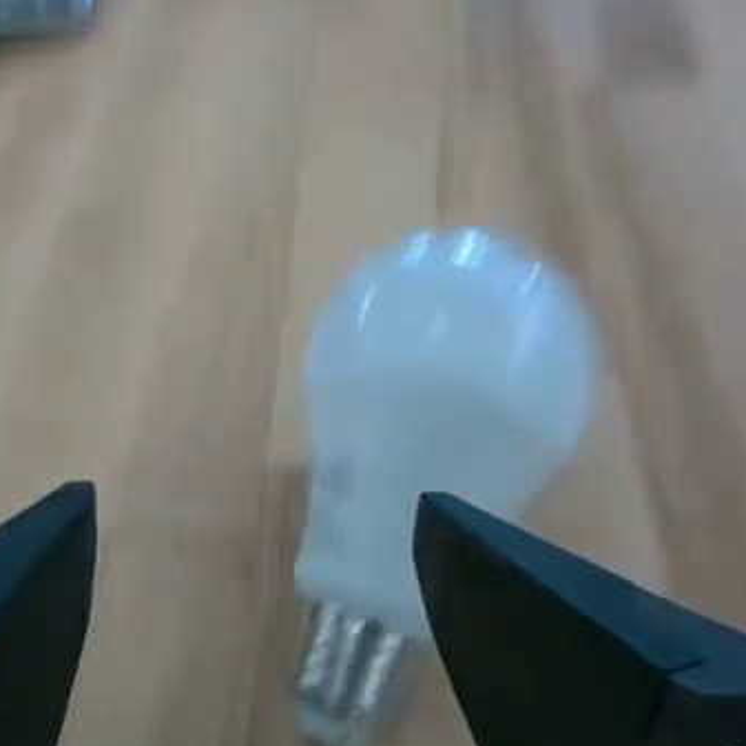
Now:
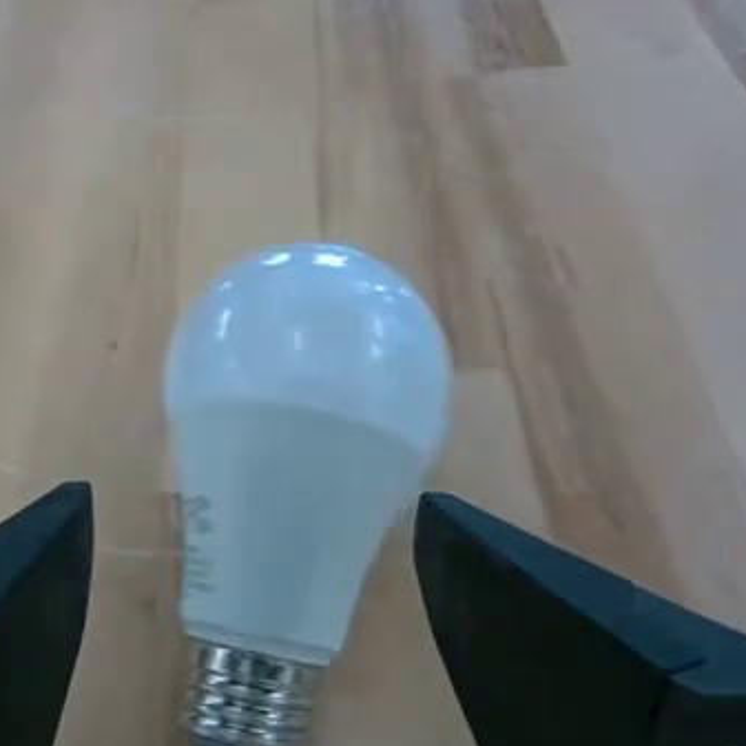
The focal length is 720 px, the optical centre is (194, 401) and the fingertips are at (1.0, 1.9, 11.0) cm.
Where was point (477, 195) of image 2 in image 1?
[601, 201]
